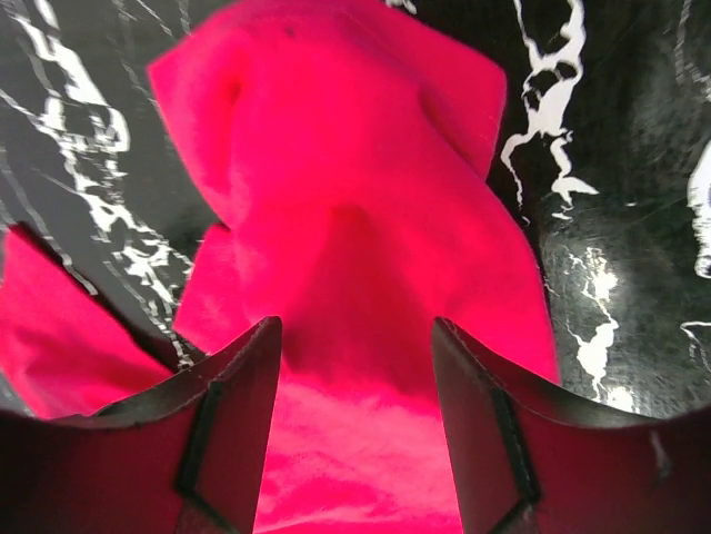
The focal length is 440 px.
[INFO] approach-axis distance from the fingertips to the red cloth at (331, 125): 0.047 meters
